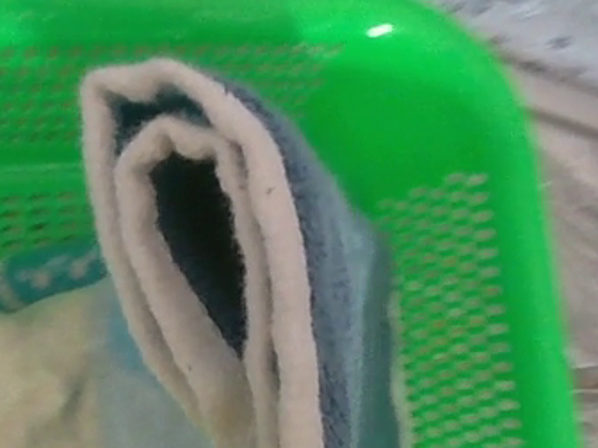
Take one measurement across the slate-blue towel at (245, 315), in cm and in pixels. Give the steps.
Physical span ≈ 2.6 cm
Edge pixels: (141, 352), (355, 278)
Span in pixels = √((355 − 141)² + (352 − 278)²) = 226 px
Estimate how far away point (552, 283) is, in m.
0.255
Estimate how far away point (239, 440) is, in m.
0.076
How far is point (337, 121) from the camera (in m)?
0.297
